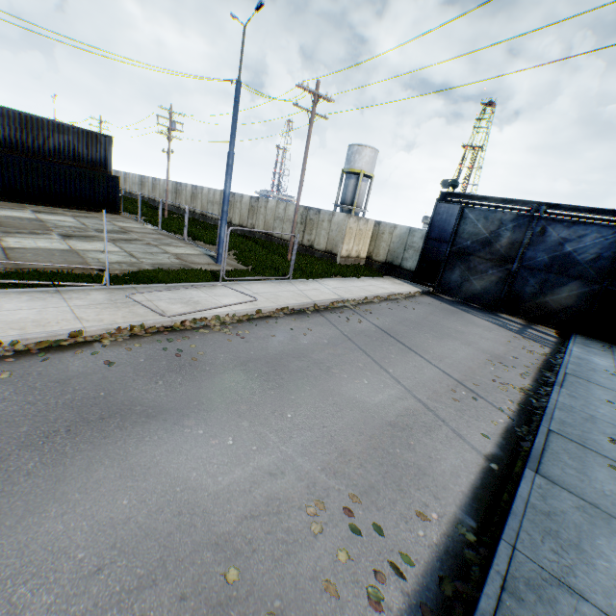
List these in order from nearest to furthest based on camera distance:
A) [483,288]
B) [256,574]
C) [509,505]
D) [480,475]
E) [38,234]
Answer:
[256,574] < [509,505] < [480,475] < [38,234] < [483,288]

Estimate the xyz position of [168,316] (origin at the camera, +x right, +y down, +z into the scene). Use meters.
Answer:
(-3.60, 0.21, 7.97)

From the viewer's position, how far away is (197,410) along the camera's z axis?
514cm

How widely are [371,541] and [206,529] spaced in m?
1.88

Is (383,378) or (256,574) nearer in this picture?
(256,574)

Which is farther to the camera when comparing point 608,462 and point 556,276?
point 556,276

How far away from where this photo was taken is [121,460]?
3.97 m

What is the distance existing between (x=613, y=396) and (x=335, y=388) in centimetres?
840

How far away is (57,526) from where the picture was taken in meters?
3.11

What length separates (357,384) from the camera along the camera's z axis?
22.9 feet

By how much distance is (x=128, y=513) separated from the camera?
336 cm

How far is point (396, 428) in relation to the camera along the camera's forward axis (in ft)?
18.7

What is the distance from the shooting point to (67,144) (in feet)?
77.7

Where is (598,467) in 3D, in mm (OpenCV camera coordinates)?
(5138, 2820, 5453)

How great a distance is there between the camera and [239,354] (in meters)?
7.24

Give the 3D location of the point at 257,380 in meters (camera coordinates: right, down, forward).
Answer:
(-1.04, 1.50, 6.34)

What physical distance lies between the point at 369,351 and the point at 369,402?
268 centimetres

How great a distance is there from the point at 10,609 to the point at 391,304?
46.7 feet

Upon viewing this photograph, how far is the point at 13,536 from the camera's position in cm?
296

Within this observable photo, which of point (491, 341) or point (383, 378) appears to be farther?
point (491, 341)

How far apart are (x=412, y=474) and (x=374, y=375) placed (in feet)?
9.73

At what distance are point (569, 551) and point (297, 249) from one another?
22.2 metres

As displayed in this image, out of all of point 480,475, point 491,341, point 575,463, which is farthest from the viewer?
point 491,341
